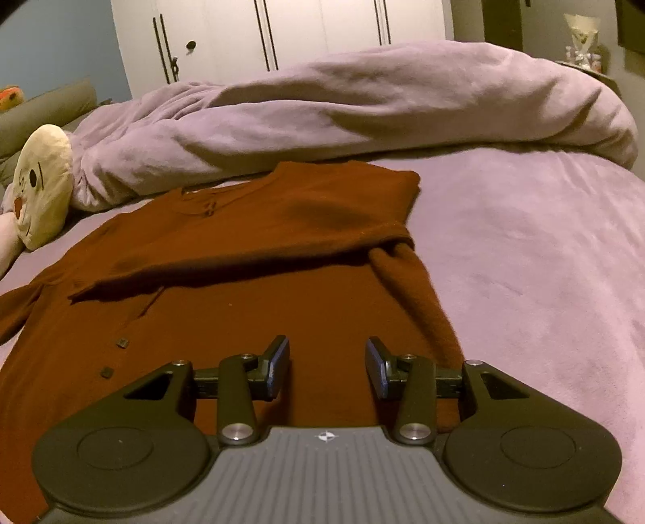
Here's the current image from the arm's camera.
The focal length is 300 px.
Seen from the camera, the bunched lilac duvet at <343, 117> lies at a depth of 38.8 centimetres.
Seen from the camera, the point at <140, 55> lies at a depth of 158.0 centimetres.
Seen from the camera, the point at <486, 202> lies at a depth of 28.0 centimetres.
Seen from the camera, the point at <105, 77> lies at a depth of 147.3 centimetres.
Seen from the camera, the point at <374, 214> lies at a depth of 24.6 centimetres.
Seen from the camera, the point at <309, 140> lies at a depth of 40.2 centimetres.
